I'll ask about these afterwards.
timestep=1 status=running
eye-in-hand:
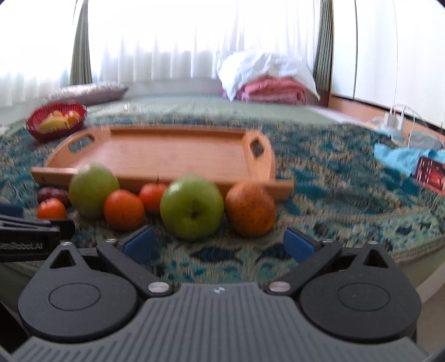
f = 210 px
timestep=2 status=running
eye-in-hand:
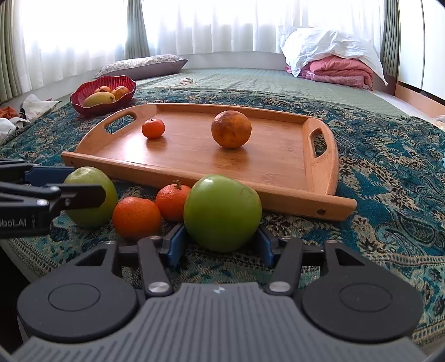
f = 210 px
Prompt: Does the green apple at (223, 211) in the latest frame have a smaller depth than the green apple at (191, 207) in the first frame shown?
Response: Yes.

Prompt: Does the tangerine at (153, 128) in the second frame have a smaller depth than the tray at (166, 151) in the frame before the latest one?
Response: Yes.

